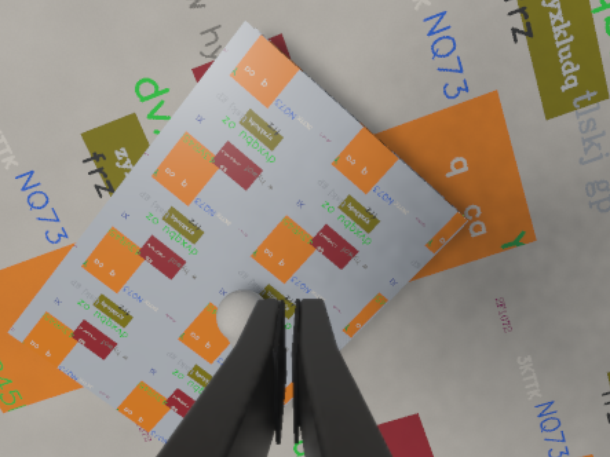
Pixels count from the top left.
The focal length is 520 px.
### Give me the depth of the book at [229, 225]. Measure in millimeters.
226

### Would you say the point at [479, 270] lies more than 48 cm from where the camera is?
Nope.

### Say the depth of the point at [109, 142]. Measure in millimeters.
248

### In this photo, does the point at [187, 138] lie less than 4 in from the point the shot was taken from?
Nope.

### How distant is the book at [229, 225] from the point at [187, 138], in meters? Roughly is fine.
0.04

